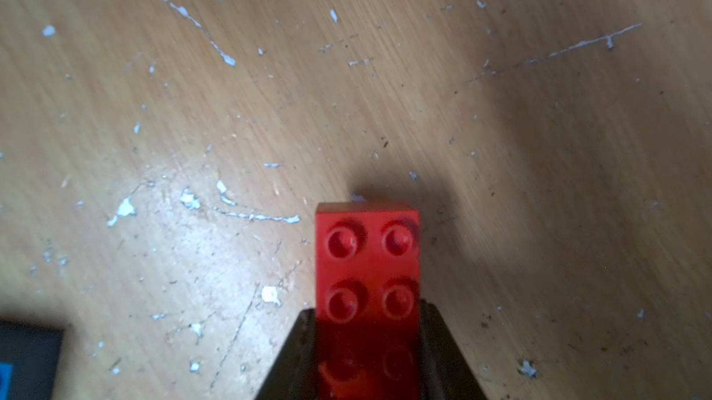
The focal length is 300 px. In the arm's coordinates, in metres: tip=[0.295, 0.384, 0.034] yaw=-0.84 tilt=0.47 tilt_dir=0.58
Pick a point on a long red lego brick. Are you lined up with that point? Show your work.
Long red lego brick: at (367, 260)
Where the gripper would land: (357, 325)
Error right in the image ≈ 0.002 m
Error up in the image ≈ 0.023 m
Image right, in the arm's axes = (cos(yaw), sin(yaw)) = (cos(-0.84), sin(-0.84)) = (0.667, -0.745)
Image up, in the arm's axes = (-sin(yaw), cos(yaw)) = (0.745, 0.667)
Move = error right * image right + error up * image up = 0.002 * (0.667, -0.745) + 0.023 * (0.745, 0.667) = (0.018, 0.014) m
Target = tip + move = (0.295, 0.384) + (0.018, 0.014) = (0.313, 0.398) m
Length of the move = sqrt(0.018^2 + 0.014^2) = 0.023 m
Lined up (within 0.02 m)? 0.023 >= 0.02, so no
